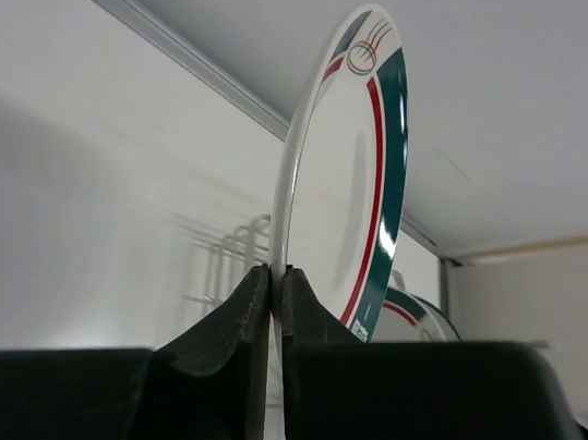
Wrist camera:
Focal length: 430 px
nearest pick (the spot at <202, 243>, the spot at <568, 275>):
The spot at <202, 243>
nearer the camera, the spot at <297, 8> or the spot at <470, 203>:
The spot at <297, 8>
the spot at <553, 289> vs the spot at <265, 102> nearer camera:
The spot at <265, 102>
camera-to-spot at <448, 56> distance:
56.6 cm
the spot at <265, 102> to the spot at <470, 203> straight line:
52.7 cm
